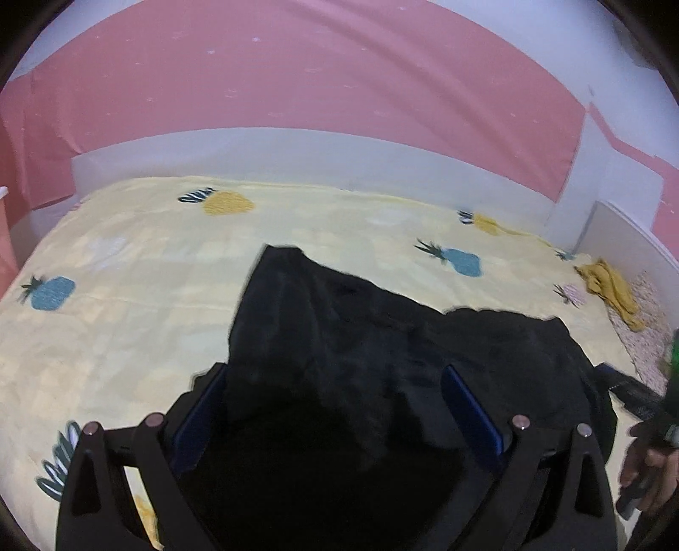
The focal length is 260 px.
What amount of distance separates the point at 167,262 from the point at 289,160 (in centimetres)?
37.9

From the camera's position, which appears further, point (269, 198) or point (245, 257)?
point (269, 198)

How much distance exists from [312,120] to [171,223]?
38.1 cm

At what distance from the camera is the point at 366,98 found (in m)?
0.487

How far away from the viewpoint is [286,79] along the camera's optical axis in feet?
1.439

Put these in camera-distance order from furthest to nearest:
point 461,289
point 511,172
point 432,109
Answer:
point 511,172
point 432,109
point 461,289

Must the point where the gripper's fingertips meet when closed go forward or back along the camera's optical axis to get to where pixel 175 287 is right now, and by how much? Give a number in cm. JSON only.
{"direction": "forward", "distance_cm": 18.4}

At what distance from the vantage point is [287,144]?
54.2 centimetres

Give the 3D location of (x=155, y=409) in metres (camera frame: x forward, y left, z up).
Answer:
(0.185, 0.165, -0.110)

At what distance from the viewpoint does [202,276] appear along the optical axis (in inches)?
13.46

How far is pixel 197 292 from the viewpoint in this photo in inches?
12.49

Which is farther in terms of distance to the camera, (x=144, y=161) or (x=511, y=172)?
(x=511, y=172)

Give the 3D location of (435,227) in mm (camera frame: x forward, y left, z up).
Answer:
(600, -250, 157)

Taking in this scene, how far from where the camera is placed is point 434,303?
0.402m

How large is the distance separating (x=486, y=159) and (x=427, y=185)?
0.210m

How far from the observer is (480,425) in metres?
0.072

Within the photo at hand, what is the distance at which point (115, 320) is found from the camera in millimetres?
244

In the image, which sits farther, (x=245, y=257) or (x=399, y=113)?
(x=399, y=113)

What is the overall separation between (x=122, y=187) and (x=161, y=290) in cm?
43.6

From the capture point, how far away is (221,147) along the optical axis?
51.9 centimetres

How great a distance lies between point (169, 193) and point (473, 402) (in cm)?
64.9

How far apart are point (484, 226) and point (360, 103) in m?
0.492

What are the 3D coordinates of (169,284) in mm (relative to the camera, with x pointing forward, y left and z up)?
(315, 229, 10)

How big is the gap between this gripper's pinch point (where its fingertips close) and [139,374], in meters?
0.219

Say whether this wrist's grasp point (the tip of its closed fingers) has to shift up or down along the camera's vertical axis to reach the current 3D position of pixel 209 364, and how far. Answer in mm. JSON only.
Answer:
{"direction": "down", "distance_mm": 41}

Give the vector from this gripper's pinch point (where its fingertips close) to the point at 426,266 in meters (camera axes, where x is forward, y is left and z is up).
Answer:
(0.346, -0.176, 0.081)

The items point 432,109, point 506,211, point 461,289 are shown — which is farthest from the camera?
point 506,211
